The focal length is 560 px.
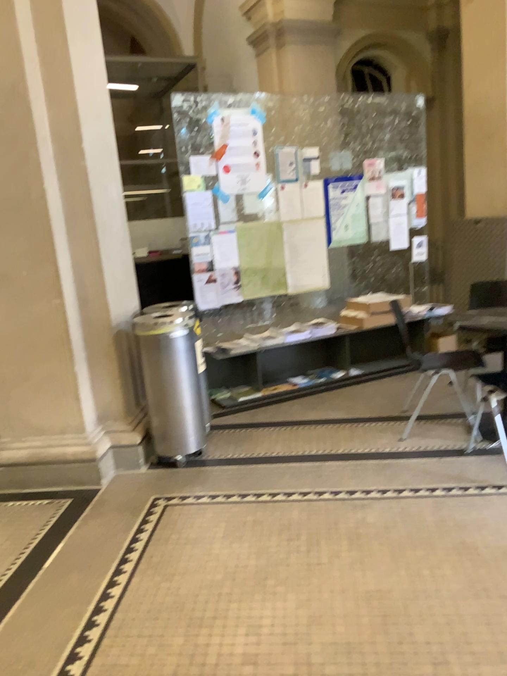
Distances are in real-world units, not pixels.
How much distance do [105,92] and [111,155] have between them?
0.40 metres

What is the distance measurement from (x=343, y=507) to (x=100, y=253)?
197 centimetres

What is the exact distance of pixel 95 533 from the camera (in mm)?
2709

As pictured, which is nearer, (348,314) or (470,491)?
(470,491)

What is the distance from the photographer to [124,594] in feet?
7.34

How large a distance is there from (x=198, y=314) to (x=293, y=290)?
0.88 meters

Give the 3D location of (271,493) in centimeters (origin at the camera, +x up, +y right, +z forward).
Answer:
(-83, 9, 294)

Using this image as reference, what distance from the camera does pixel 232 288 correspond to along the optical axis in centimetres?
466

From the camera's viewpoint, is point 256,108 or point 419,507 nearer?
point 419,507

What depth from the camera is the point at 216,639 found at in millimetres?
1941

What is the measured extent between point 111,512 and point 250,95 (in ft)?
11.2

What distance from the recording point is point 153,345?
3.21 meters

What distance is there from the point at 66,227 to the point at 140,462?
1453 millimetres

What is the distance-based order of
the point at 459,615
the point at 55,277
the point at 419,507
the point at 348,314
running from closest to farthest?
the point at 459,615 → the point at 419,507 → the point at 55,277 → the point at 348,314

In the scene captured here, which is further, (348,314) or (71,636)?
(348,314)

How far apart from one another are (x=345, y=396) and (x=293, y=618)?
8.15 feet

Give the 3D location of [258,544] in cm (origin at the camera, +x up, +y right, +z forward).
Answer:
(-92, 2, 248)

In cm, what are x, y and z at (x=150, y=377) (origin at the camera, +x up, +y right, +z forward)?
(-24, -61, 328)

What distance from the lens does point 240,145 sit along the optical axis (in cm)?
449

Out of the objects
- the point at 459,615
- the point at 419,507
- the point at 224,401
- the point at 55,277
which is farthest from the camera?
the point at 224,401

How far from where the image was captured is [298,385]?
4.63 metres

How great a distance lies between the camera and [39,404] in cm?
328

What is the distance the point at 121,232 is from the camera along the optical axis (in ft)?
11.7
